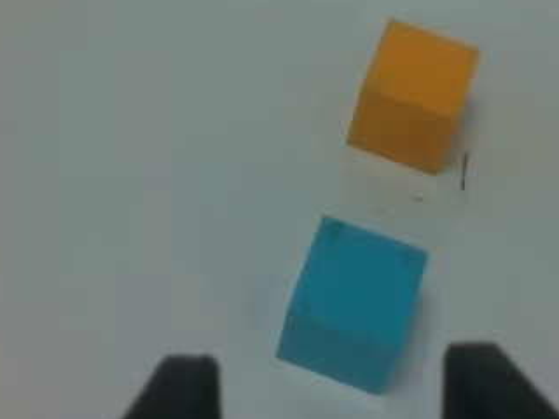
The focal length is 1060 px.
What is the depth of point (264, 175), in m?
0.434
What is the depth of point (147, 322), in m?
0.387
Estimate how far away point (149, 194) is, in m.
0.421
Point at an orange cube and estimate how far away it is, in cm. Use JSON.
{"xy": [414, 93], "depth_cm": 41.9}
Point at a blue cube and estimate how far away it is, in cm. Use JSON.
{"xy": [353, 301], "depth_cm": 36.1}
